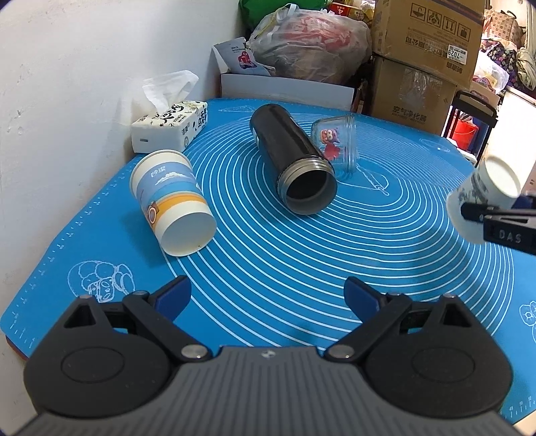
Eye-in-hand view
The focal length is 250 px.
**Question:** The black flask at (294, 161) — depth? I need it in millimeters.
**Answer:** 234 millimeters.

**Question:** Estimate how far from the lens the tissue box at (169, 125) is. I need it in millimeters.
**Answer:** 319 millimeters.

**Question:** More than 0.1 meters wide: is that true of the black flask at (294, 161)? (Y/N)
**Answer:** N.

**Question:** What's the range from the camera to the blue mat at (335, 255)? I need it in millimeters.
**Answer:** 224 millimeters.

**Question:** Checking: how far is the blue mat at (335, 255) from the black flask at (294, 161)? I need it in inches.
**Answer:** 3.8 inches.

